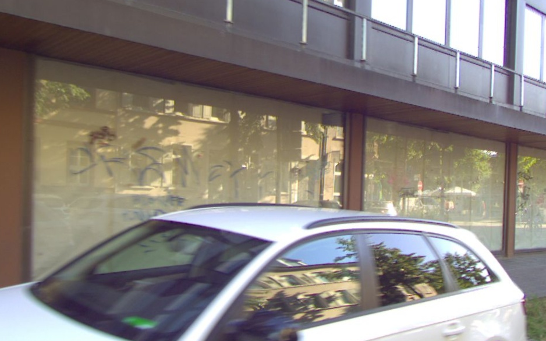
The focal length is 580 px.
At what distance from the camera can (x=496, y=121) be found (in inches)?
459

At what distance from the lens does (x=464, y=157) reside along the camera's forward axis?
13.1 m

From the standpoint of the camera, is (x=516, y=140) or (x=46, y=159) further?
(x=516, y=140)

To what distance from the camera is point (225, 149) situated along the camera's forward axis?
856 centimetres

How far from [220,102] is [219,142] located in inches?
22.2

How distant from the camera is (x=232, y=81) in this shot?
27.2ft

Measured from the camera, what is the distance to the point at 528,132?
13.1 meters

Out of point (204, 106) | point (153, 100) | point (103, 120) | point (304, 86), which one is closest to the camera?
point (103, 120)

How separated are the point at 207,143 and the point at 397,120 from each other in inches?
180

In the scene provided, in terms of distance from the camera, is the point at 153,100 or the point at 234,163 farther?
the point at 234,163

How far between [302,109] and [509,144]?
23.1 ft

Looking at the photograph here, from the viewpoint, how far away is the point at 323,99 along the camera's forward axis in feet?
31.4

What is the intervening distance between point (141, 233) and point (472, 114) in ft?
28.4

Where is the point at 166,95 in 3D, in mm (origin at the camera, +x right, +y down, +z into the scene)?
(-1455, -985, 7894)

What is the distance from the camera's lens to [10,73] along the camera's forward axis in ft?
21.1

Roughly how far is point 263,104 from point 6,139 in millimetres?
3960

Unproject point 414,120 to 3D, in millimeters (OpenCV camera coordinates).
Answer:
(2800, -950, 11693)

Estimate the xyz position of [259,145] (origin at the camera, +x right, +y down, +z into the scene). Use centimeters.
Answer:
(-21, -36, 901)

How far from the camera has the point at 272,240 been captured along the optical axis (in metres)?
2.68

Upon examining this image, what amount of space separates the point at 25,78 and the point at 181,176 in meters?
2.38

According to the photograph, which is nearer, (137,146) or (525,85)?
(137,146)

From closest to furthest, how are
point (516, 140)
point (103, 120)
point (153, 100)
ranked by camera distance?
1. point (103, 120)
2. point (153, 100)
3. point (516, 140)

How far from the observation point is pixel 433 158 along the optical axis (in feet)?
40.2
